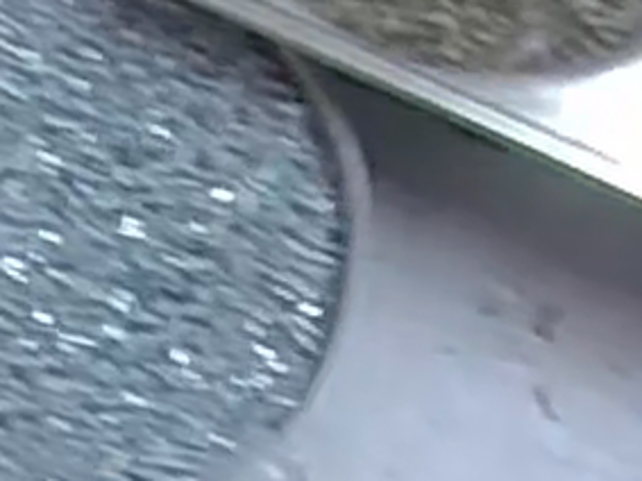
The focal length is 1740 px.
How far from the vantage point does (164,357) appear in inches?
12.41

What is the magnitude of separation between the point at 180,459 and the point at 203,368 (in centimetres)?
1.8

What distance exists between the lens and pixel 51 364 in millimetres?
313

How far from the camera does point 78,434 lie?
308 mm

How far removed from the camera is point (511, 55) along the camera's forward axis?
338mm

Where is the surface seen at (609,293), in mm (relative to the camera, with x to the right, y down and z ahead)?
(56, 10, 347)

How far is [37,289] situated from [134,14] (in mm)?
59

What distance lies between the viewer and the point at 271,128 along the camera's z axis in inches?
12.97

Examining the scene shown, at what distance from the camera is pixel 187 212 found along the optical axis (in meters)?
0.325

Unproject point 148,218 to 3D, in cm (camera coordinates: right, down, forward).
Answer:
(-3.2, -0.4, 32.4)

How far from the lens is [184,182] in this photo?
32.6cm

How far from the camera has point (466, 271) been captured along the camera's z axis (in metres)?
0.344

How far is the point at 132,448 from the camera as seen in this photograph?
0.308 metres

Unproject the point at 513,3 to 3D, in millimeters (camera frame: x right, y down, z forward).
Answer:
(37, -46, 345)

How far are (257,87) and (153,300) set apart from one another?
1.84 inches
